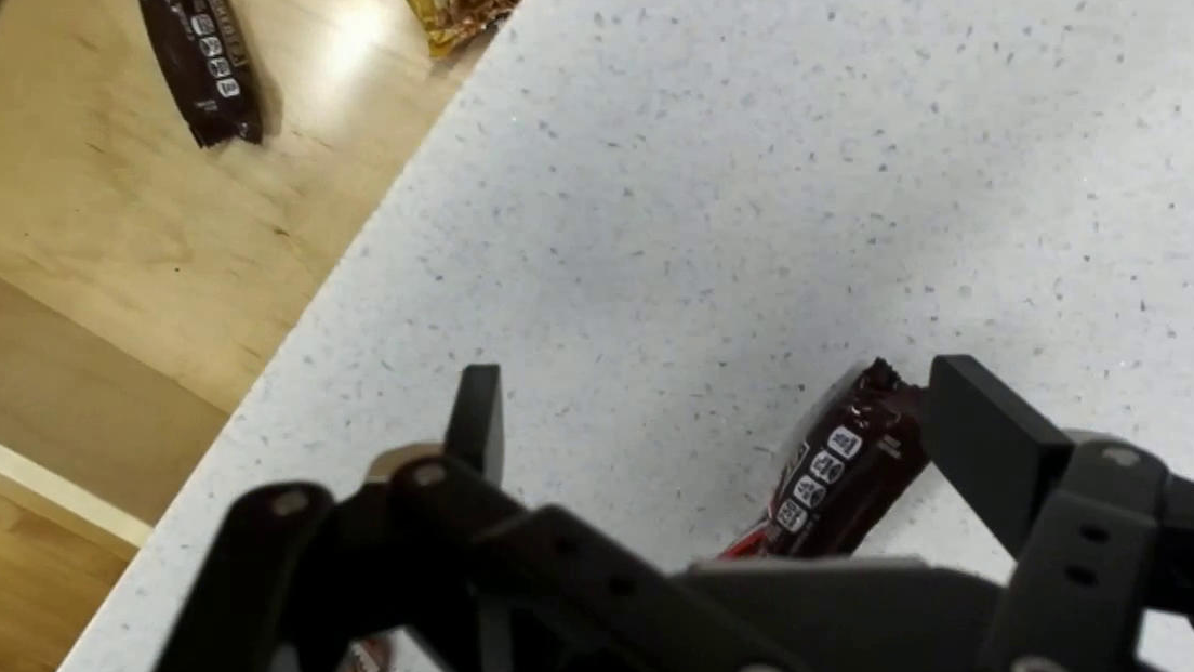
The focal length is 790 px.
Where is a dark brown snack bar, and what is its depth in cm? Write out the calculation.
Pixel: (186, 11)
Endpoints: (151, 43), (233, 16)
Span in the image = √((233 - 151)² + (43 - 16)²) = 86 px
True span ≈ 3.4 cm
Distance from the camera = focal length · true span / span in the image = 790 · 3.4 / 86 = 31.2 cm
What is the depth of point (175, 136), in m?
0.359
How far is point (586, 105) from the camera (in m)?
0.204
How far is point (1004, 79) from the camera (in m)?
0.202
